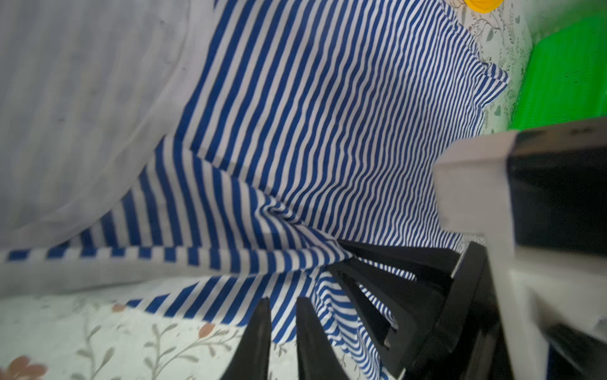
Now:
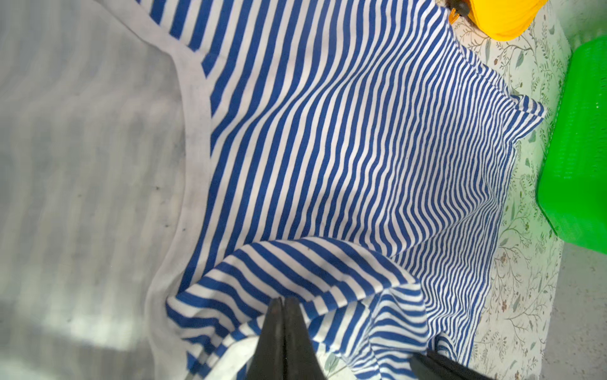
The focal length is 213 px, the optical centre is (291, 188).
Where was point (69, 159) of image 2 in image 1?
out of view
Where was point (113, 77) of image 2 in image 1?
out of view
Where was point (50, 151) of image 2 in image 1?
out of view
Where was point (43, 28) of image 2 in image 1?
out of view
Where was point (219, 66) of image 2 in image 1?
out of view
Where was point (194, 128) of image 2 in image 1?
out of view
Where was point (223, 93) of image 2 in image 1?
out of view
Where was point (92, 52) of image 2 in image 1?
out of view
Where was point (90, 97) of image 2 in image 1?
out of view
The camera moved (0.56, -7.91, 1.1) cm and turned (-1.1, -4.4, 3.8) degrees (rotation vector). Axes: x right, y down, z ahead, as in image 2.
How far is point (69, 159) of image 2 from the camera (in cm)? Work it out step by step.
In image 1: out of view, so can't triangulate
Depth by eye ~ 8.9 cm
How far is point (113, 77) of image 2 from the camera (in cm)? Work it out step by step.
In image 1: out of view, so can't triangulate
Depth by eye ~ 9.3 cm
